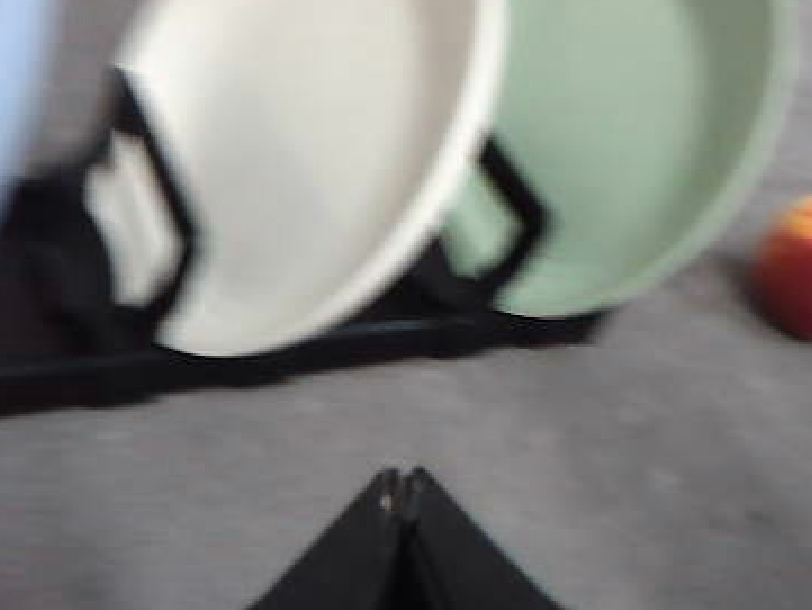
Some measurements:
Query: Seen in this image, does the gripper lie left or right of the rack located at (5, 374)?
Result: right
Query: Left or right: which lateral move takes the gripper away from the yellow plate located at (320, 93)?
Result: right
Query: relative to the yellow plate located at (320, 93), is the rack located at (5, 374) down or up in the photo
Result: down
